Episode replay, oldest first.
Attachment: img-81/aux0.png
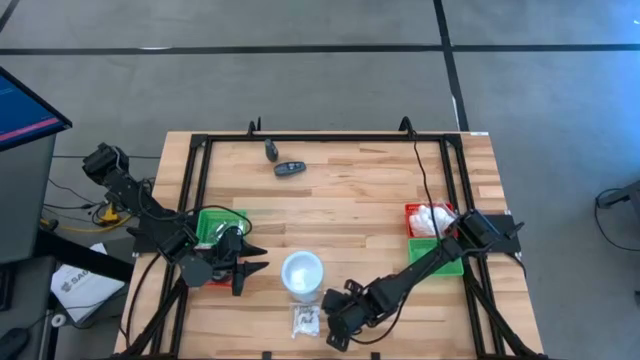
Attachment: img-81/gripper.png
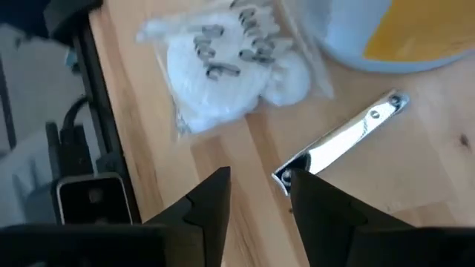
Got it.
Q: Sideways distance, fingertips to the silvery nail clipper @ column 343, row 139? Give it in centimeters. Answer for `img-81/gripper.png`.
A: 4.8 cm right
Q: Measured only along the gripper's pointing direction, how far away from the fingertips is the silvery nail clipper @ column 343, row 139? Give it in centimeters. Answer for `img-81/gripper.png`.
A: 2.7 cm
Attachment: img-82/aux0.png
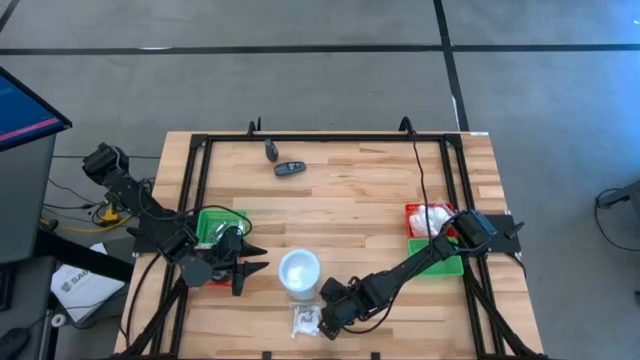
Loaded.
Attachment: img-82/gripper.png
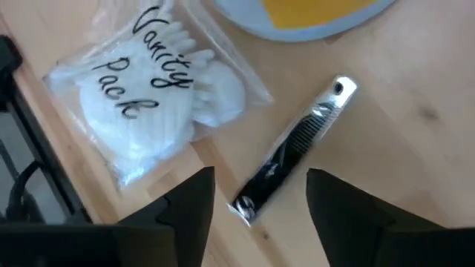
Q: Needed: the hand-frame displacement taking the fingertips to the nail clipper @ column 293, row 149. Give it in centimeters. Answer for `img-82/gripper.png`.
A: 1.6 cm right; 0.8 cm up; 1.1 cm forward
